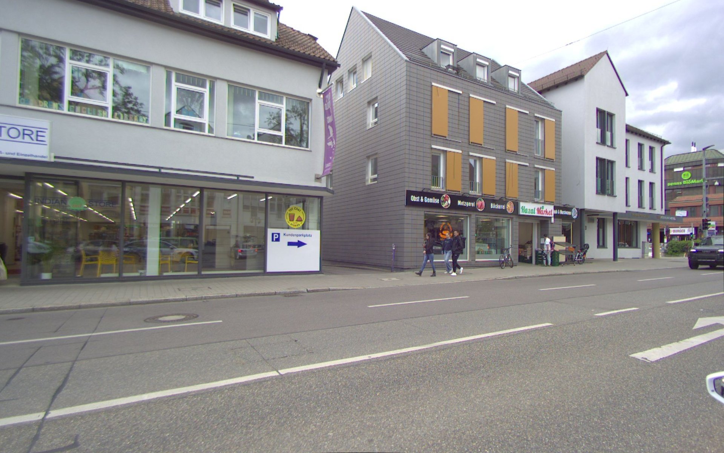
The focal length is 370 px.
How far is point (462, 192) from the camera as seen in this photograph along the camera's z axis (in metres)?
18.1

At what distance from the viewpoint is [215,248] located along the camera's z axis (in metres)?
16.5

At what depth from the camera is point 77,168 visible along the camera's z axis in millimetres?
10115

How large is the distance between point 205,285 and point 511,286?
8737mm

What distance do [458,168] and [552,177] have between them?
7.80m

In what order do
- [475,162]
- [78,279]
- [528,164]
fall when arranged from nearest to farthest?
[78,279], [475,162], [528,164]

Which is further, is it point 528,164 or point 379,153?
point 528,164

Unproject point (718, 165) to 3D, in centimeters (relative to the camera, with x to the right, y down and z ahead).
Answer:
(5721, -996, 6010)

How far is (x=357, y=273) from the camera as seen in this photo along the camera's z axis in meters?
14.2

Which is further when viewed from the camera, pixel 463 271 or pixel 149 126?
pixel 463 271

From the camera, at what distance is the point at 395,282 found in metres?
12.0

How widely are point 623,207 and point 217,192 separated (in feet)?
106

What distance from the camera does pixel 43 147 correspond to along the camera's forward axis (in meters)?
9.43

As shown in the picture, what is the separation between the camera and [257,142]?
43.4ft

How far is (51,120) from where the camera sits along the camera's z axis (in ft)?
33.7

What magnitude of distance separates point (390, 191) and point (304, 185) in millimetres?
5283

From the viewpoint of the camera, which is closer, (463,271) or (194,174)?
(194,174)

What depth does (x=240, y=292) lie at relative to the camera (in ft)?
31.2

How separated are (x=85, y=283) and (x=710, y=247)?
28990 millimetres

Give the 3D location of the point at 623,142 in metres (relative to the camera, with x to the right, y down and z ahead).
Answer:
(22.31, -7.18, 32.03)

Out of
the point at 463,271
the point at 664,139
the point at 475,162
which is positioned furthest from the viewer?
the point at 664,139

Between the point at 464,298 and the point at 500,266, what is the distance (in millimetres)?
9947

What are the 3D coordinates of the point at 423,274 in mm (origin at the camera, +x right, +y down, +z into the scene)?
(2254, 1663, 14174)
